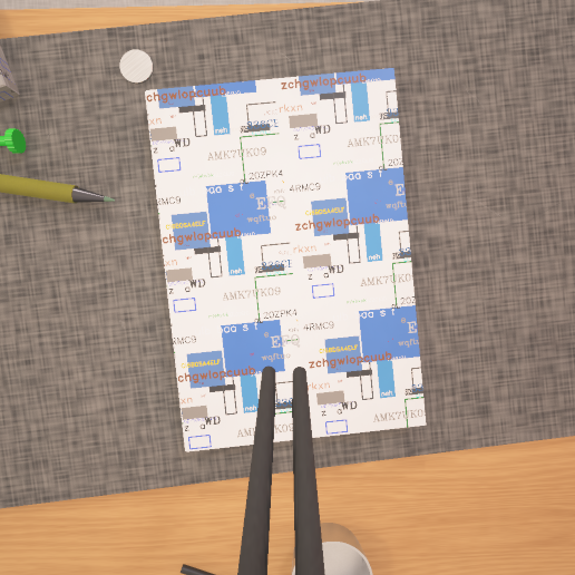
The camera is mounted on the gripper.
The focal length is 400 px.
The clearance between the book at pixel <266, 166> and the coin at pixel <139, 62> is 0.014 m.
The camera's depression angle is 87 deg.
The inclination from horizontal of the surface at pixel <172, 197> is 0 deg.
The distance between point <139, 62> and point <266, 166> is 0.107 m.
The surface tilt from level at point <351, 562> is 0 deg.
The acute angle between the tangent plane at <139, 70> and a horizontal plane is 0 deg.
